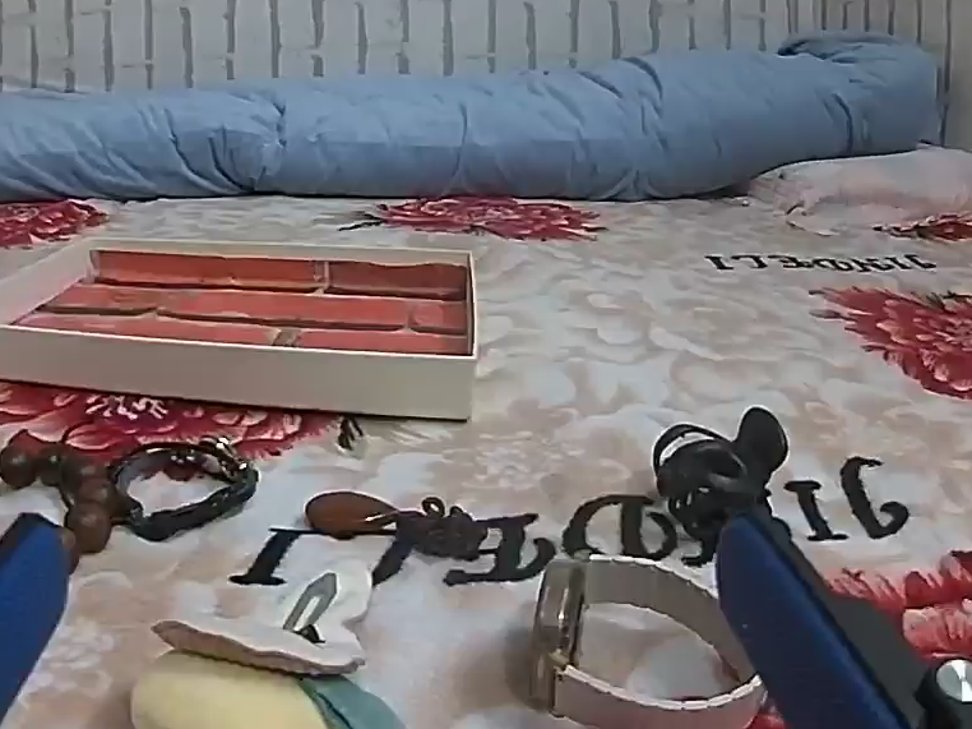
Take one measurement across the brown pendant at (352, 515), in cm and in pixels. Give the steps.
Physical size ≈ 3.8 cm
Edge pixels: (305, 515), (398, 515)
Apparent size = 398 − 305 = 93 px
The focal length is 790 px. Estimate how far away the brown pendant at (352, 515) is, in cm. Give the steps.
Distance from the camera = focal length × physical size / apparent size = 790 × 3.8 / 93 = 32.3 cm
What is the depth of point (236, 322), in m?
0.54
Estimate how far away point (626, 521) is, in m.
0.29
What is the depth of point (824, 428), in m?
0.36
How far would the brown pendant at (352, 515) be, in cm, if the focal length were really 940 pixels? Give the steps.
Distance from the camera = focal length × physical size / apparent size = 940 × 3.8 / 93 = 38.4 cm
